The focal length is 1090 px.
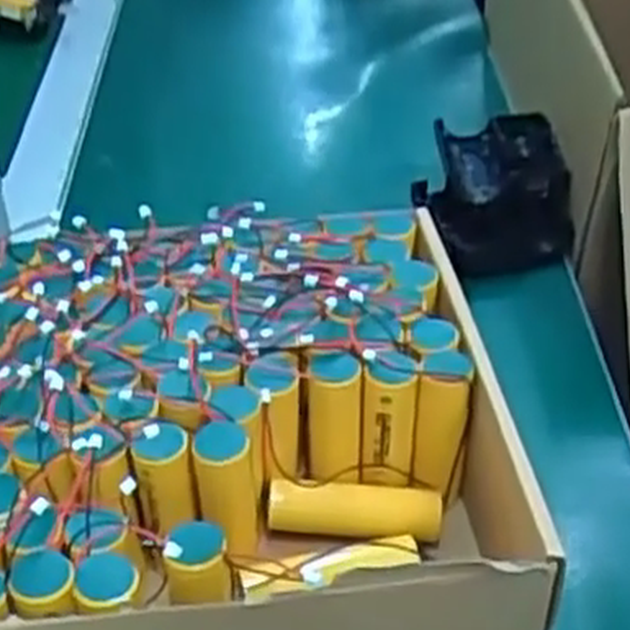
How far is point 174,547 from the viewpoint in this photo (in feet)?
1.17

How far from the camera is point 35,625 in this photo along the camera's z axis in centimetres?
33.6

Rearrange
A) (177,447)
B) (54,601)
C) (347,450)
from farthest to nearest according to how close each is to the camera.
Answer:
(347,450)
(177,447)
(54,601)

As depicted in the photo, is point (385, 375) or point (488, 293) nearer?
point (385, 375)

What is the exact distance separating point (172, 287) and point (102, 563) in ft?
0.53

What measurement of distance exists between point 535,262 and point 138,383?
10.92 inches

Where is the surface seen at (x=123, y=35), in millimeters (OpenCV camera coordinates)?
(-200, -291, 1162)

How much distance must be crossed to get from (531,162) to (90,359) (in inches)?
12.79

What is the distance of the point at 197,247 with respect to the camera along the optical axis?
50.1 centimetres

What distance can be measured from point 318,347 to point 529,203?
0.23 metres

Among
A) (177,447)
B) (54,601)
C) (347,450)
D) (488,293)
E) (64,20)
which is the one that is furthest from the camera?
(64,20)

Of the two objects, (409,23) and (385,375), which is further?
(409,23)

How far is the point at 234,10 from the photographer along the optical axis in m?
1.10

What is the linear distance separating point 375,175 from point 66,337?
0.44 metres

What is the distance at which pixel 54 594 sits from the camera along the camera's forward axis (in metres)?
0.35

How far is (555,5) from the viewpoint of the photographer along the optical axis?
3.038 feet

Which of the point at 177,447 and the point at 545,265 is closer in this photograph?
the point at 177,447

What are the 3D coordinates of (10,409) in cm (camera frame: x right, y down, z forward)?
(-11.6, 3.6, 41.0)

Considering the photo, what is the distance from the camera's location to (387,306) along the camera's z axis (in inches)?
18.24

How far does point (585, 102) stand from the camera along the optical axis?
1.04 meters

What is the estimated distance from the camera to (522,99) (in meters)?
1.03

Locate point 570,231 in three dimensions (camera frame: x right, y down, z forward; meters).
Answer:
(0.146, -0.047, 0.636)

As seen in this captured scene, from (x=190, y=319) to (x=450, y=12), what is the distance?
57.6cm
